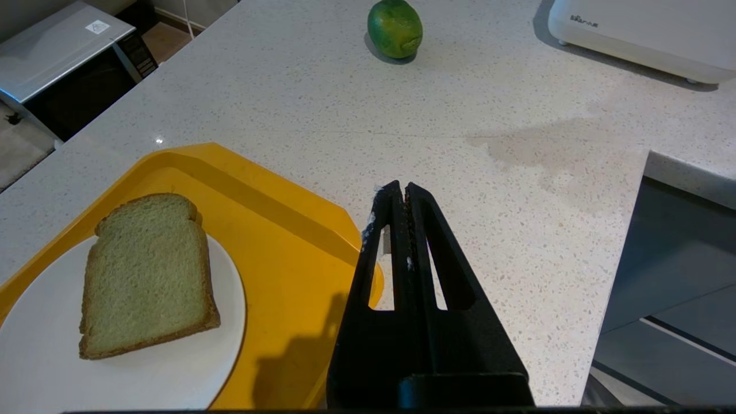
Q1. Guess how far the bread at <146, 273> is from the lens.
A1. 32.8cm, roughly.

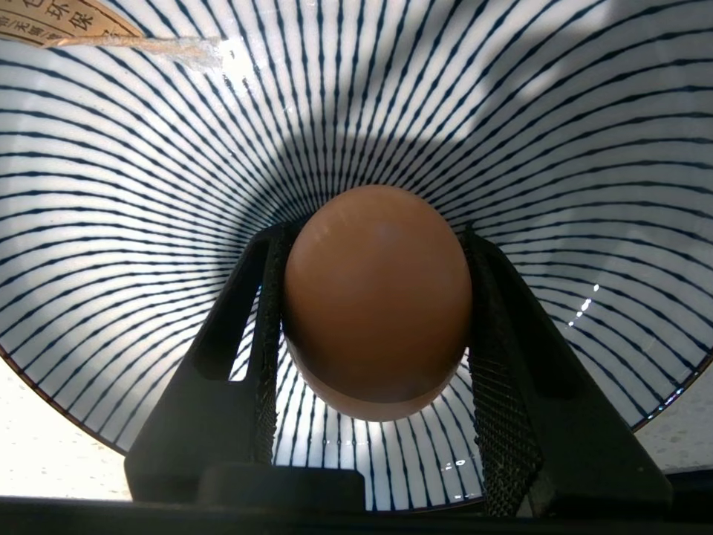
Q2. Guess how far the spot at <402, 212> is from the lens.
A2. 10.4cm, roughly.

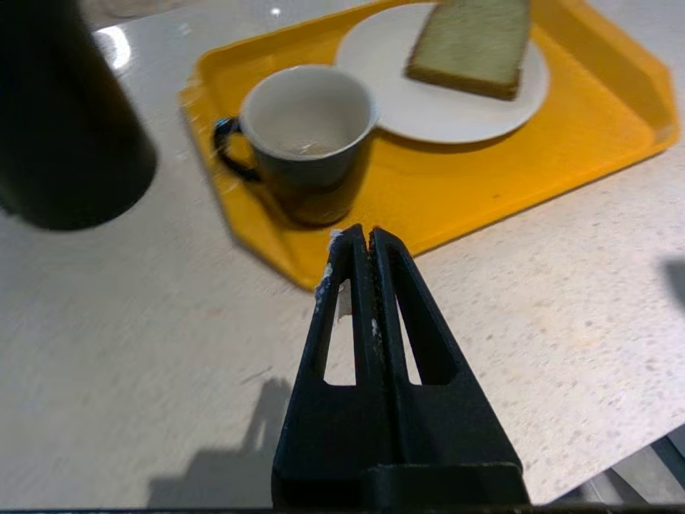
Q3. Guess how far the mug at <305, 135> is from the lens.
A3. 38.5cm, roughly.

